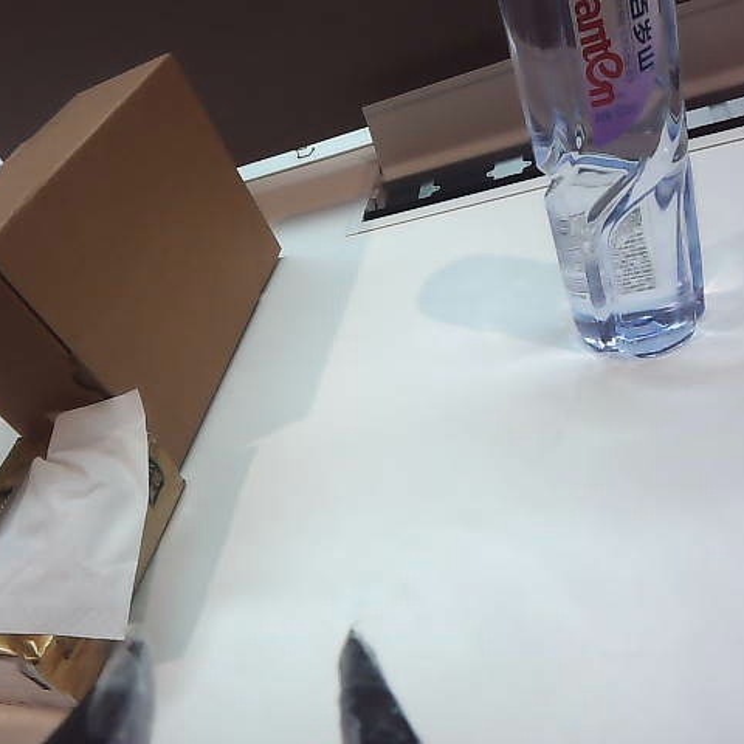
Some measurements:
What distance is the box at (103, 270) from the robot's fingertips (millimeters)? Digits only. 333
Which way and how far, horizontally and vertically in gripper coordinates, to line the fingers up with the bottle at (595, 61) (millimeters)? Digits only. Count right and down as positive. 107, -42
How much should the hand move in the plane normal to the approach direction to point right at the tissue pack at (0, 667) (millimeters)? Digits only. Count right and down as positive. -137, 199
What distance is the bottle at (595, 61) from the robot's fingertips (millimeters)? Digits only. 251
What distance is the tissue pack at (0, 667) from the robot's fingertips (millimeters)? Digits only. 278
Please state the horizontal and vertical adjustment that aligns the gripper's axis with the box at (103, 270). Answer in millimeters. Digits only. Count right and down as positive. -117, 77
